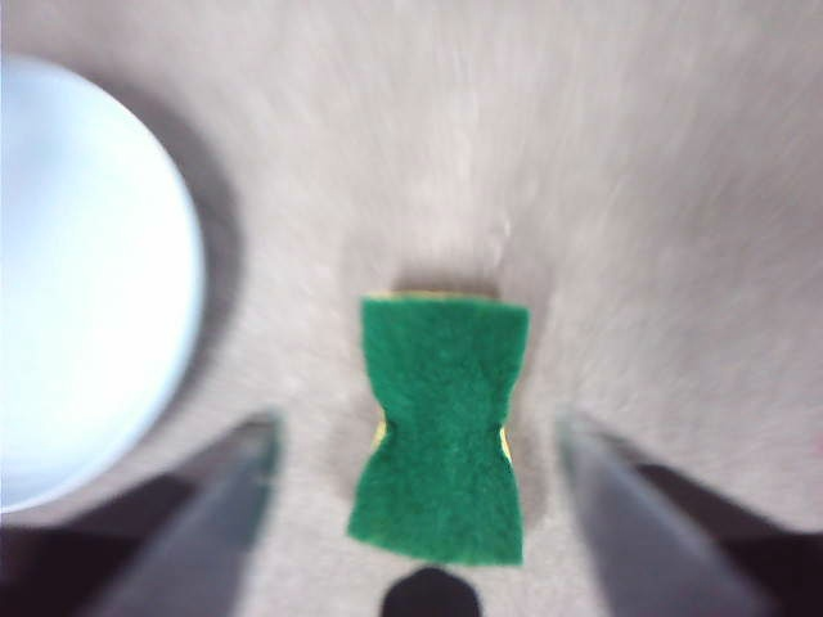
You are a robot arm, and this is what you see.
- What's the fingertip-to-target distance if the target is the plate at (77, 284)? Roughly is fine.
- 21 centimeters.
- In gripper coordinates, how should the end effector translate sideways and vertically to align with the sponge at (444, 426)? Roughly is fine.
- Right: 1 centimeter; down: 5 centimeters.
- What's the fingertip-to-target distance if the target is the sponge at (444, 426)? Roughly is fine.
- 9 centimeters.
